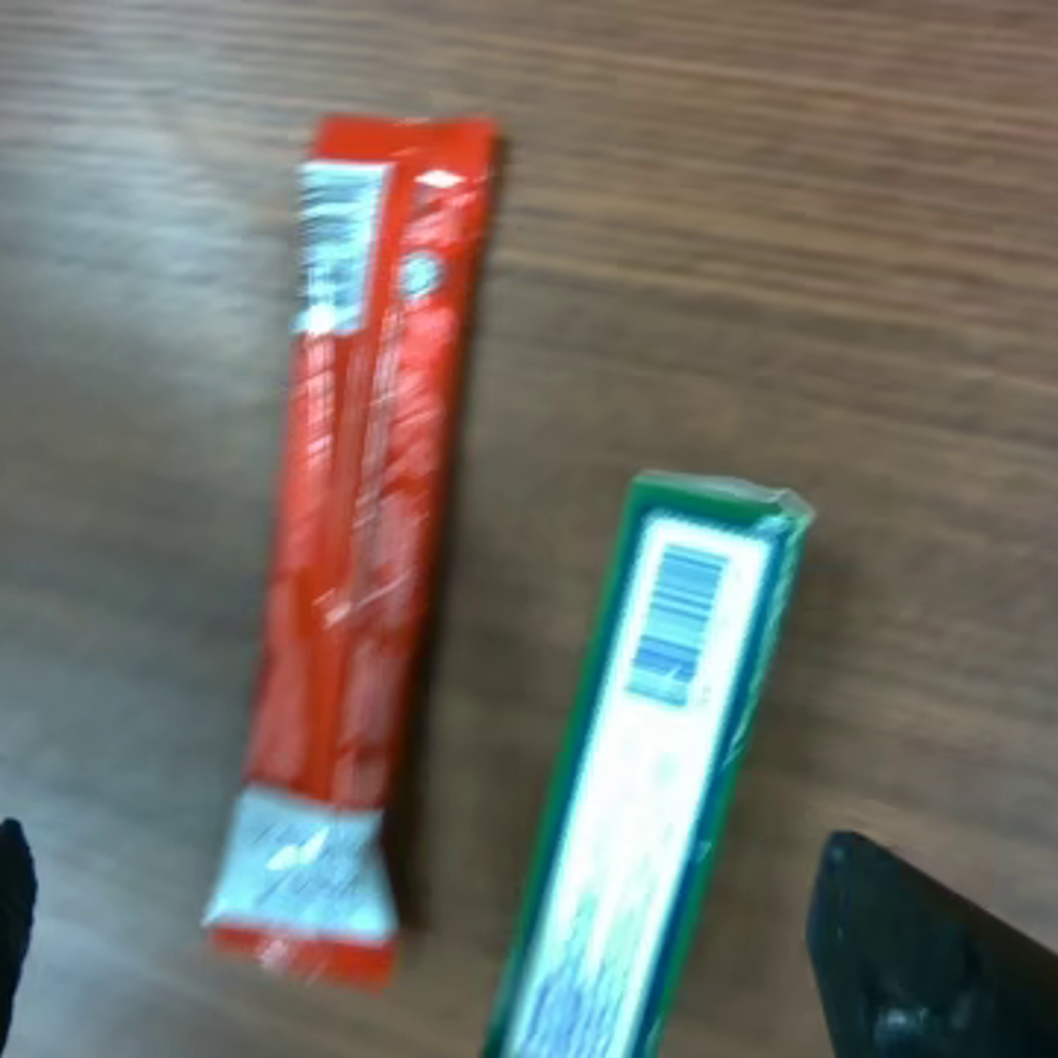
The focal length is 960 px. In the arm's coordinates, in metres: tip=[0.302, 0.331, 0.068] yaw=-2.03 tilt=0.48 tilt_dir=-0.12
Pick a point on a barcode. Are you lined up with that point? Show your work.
Barcode: at (686, 583)
Spot straight below the gripper: (495, 729)
Gap right in the image ≈ 0.030 m
Gap up in the image ≈ 0.028 m
Image right, in the arm's axes = (cos(yaw), sin(yaw)) = (cos(-2.03), sin(-2.03)) = (-0.443, -0.896)
Image up, in the arm's axes = (-sin(yaw), cos(yaw)) = (0.896, -0.443)
Move = gap right × image right + gap up × image up = 0.030 × (-0.443, -0.896) + 0.028 × (0.896, -0.443) = (0.012, -0.039) m
Goal = tip + move = (0.302, 0.331) + (0.012, -0.039) = (0.314, 0.292) m
Distance to move = √(0.012² + (-0.039)²) = 0.041 m
Lined up (within 0.02 m)? 0.041 ≥ 0.02, so no
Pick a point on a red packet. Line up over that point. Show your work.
Red packet: at (392, 177)
Spot straight below the gripper: (495, 729)
Gap right in the image ≈ -0.019 m
Gap up in the image ≈ 0.099 m
Image right, in the arm's axes = (cos(yaw), sin(yaw)) = (cos(-2.03), sin(-2.03)) = (-0.443, -0.896)
Image up, in the arm's axes = (-sin(yaw), cos(yaw)) = (0.896, -0.443)
Move = gap right × image right + gap up × image up = -0.019 × (-0.443, -0.896) + 0.099 × (0.896, -0.443) = (0.097, -0.027) m
Goal = tip + move = (0.302, 0.331) + (0.097, -0.027) = (0.399, 0.304) m
Distance to move = √(0.097² + (-0.027)²) = 0.101 m
Lined up to begin with (within 0.02 m)? 0.101 ≥ 0.02, so no
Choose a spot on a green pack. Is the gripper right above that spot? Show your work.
Green pack: at (712, 530)
Spot straight below the gripper: (495, 729)
Gap right in the image ≈ 0.034 m
Gap up in the image ≈ 0.036 m
Image right, in the arm's axes = (cos(yaw), sin(yaw)) = (cos(-2.03), sin(-2.03)) = (-0.443, -0.896)
Image up, in the arm's axes = (-sin(yaw), cos(yaw)) = (0.896, -0.443)
Move = gap right × image right + gap up × image up = 0.034 × (-0.443, -0.896) + 0.036 × (0.896, -0.443) = (0.017, -0.046) m
Goal = tip + move = (0.302, 0.331) + (0.017, -0.046) = (0.319, 0.285) m
Distance to move = √(0.017² + (-0.046)²) = 0.049 m
Lined up (within 0.02 m)? 0.049 ≥ 0.02, so no
